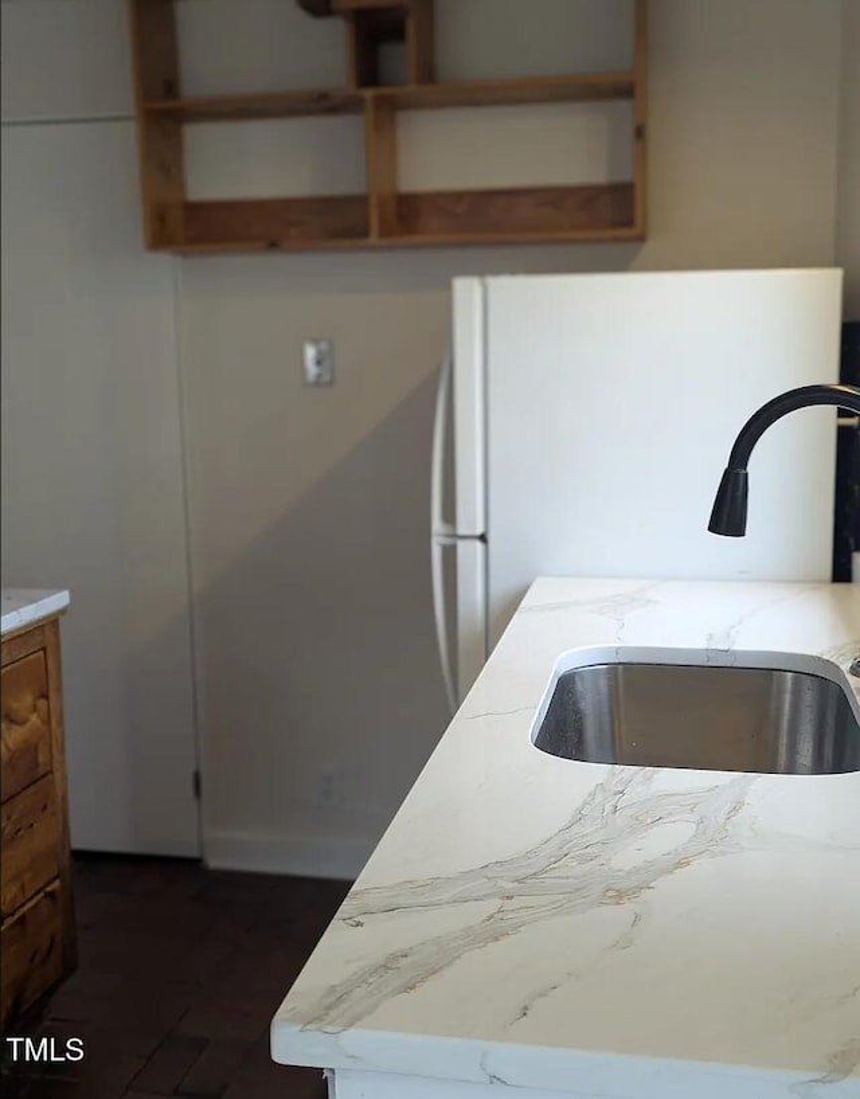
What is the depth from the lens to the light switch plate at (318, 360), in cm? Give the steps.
Edges: (317, 339), (319, 387)
Physical size parallel to the image plane: about 11.9 cm
Apparent size = sqrt((319 - 317)^2 + (387 - 339)^2) = 48 px
Focal length: about 1220 px
Distance = focal length * physical size / apparent size = 1220 * 11.9 / 48 = 302.5 cm
